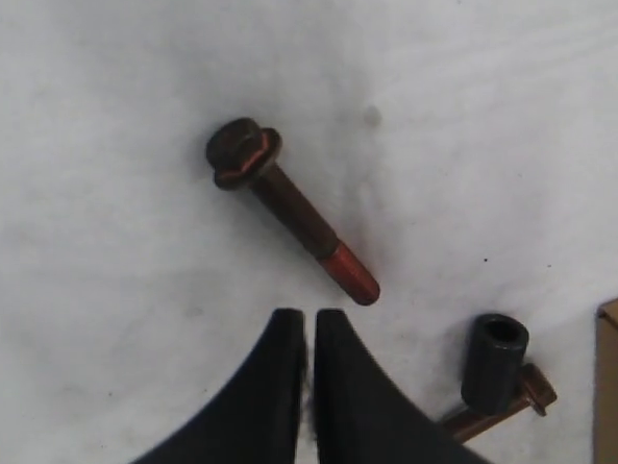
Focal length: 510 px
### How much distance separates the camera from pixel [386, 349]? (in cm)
That's 18.9 centimetres.

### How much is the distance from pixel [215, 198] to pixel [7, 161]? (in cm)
About 5.1 centimetres apart.

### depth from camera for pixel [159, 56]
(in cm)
That's 12.2 centimetres.

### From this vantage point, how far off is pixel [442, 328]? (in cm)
Somewhere near 18.9 centimetres.

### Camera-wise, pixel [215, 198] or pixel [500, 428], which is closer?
Pixel [215, 198], I think.

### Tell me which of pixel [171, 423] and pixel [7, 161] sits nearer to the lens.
Pixel [7, 161], it seems.

